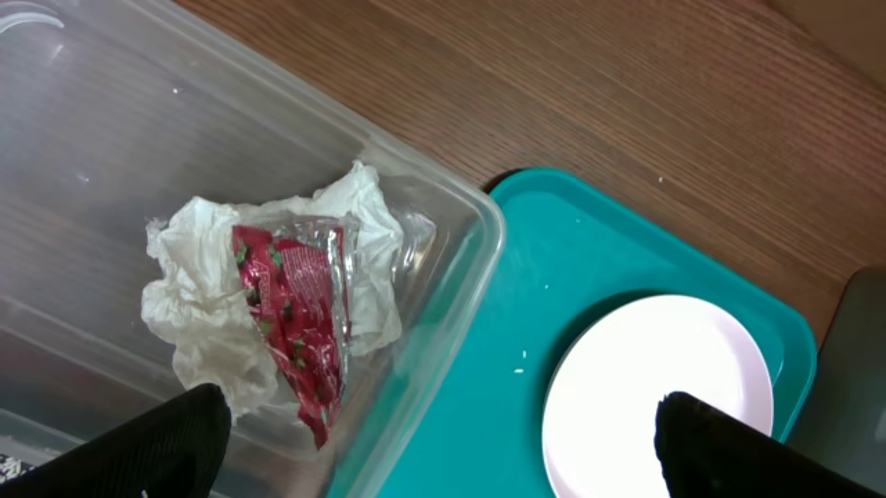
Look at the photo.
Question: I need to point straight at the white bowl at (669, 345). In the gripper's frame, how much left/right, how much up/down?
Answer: 6.7 inches to the right, 5.5 inches down

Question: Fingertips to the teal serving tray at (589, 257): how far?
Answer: 10.2 inches

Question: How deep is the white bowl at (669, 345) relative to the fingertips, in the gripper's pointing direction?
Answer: 7.9 inches

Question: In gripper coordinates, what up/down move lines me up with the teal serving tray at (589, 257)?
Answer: 3.0 inches down

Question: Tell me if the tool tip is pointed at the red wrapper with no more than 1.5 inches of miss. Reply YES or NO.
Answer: NO

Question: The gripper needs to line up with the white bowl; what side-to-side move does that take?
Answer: 6.7 inches to the right

